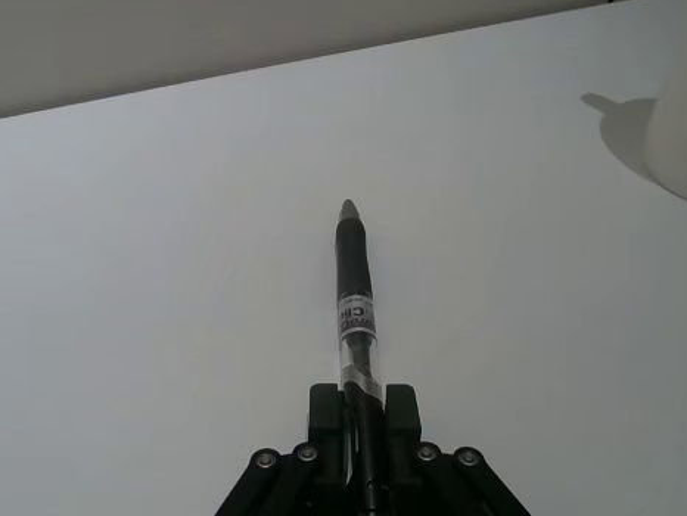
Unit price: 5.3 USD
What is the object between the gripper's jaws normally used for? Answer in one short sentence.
It is a pen, normally used for writing.

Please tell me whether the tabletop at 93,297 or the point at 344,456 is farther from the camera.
The tabletop at 93,297

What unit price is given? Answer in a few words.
5.3 USD

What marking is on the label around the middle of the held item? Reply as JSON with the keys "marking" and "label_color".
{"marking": "printed dark lettering", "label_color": "white"}

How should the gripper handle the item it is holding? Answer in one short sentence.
Grip it firmly but gently so it doesn't slip or crack the clear plastic barrel.

